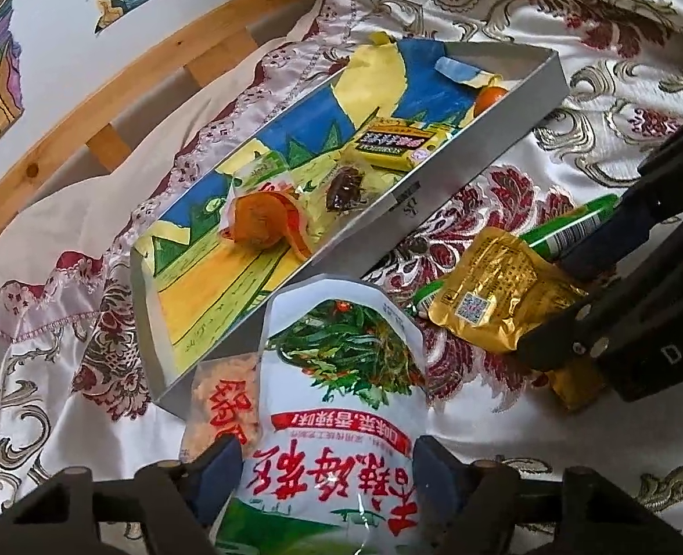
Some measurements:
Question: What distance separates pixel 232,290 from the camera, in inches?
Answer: ~12.3 in

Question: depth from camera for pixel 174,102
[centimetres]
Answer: ~58.4 cm

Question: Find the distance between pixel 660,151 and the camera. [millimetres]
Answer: ~141 mm

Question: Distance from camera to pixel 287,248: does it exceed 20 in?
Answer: no

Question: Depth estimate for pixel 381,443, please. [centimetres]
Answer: ~13.7 cm

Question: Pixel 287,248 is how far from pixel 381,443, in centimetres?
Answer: ~19.6 cm

